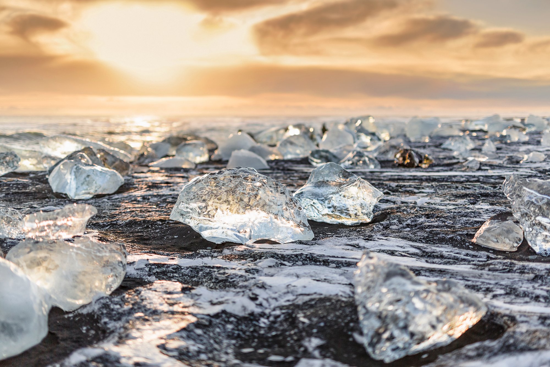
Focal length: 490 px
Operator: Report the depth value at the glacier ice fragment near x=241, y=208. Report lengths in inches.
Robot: 50.7
